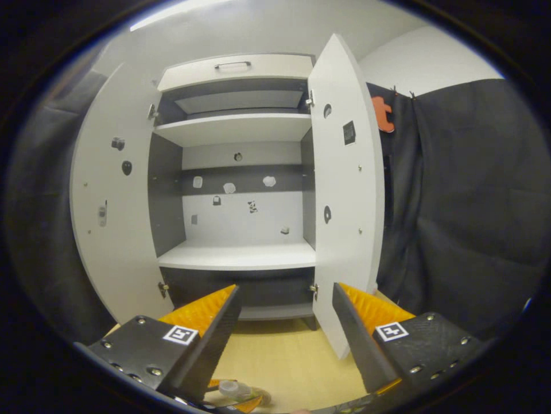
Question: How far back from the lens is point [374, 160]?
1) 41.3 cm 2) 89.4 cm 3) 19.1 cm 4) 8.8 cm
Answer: 3

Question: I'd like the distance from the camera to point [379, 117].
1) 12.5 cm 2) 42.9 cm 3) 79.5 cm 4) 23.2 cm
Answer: 3

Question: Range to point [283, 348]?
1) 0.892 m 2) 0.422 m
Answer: 2

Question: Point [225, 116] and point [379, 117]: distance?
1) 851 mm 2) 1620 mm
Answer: 1

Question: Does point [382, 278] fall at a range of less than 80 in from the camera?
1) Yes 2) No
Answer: 1

